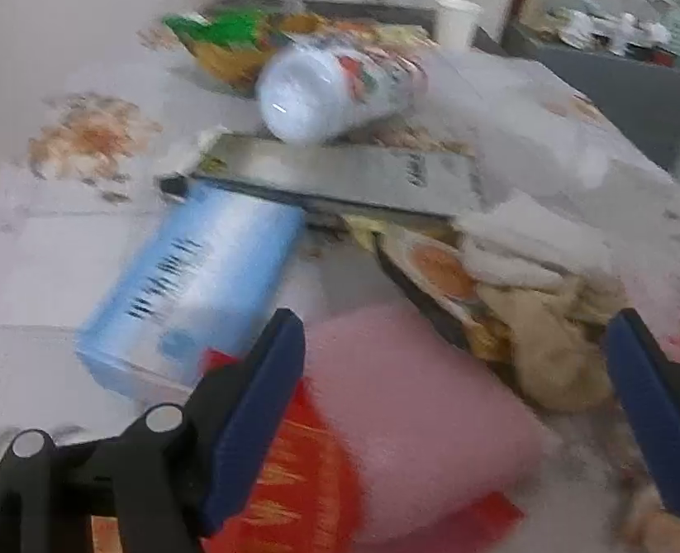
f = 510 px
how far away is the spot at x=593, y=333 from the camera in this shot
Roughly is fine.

0.20 m.

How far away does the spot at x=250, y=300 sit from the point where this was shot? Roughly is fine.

0.24 m.

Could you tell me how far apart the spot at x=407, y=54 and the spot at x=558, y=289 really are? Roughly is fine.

0.55 m.

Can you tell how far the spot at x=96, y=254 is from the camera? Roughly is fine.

0.29 m.

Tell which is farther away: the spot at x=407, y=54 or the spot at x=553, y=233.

The spot at x=407, y=54.

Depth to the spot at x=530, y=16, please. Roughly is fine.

1.07 m.

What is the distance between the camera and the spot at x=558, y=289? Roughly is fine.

0.21 m.

